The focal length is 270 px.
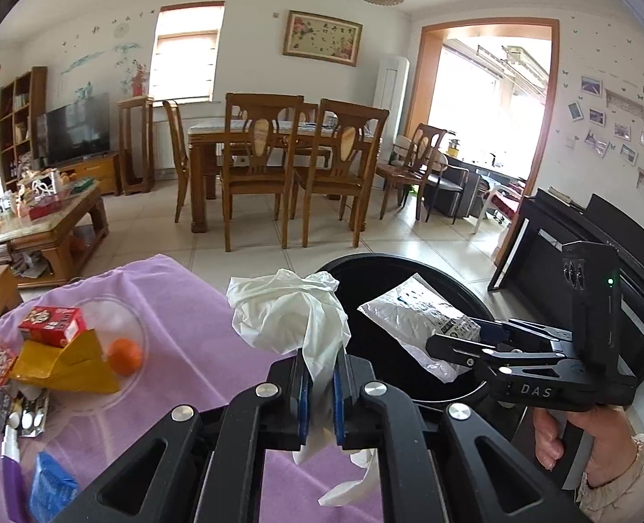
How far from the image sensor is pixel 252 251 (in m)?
1.778

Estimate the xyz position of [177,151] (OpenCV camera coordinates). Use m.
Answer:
(-1.082, -0.834, 1.717)

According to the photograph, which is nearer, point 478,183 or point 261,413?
point 261,413

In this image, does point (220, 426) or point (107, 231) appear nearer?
point (220, 426)

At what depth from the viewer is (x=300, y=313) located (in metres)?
0.112

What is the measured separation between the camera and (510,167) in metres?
3.624

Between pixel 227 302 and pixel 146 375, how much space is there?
0.430 feet

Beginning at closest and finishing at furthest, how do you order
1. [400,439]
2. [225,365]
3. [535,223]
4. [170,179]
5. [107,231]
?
[400,439] < [225,365] < [535,223] < [107,231] < [170,179]

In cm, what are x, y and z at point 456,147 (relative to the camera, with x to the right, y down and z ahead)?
(164.4, -141.3, 284.8)

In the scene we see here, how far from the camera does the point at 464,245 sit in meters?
2.489

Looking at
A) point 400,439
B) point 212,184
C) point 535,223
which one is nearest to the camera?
point 400,439

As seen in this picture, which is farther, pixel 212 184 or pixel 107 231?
pixel 212 184

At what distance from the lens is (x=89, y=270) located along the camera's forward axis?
131.0cm

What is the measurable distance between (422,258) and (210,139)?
1.796m

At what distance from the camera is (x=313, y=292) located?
0.403 feet

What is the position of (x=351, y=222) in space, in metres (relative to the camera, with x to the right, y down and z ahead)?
(0.249, -0.329, 2.249)

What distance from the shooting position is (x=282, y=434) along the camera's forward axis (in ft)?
0.207

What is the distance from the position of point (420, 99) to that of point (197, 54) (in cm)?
294.1

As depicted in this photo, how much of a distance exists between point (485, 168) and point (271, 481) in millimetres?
3788

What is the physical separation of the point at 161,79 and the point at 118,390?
3.633 m

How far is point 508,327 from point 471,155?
13.500 feet

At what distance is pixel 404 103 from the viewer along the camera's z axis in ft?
10.508

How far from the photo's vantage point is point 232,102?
1.193 meters
